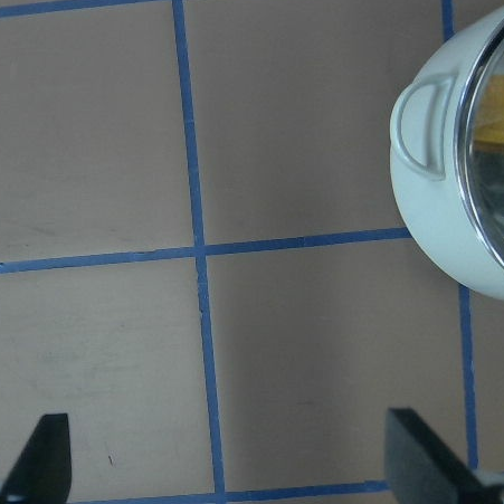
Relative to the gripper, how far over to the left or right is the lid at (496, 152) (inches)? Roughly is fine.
Maybe 9 inches to the right.
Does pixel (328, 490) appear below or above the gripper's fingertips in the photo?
Pixel (328, 490) appears below the gripper's fingertips in the photo.
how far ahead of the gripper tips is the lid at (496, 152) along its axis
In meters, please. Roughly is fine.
About 0.26 meters.
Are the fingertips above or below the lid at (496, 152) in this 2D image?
In the 2D image, the fingertips are below the lid at (496, 152).
